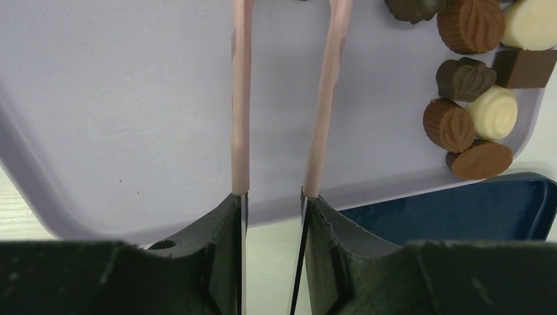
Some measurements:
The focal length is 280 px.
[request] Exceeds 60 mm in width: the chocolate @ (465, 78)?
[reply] No
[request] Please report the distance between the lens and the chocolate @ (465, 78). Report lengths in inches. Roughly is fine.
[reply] 6 in
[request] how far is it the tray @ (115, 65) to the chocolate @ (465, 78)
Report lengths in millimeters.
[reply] 185 mm
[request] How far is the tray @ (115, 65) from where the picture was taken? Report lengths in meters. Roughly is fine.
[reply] 0.14 m
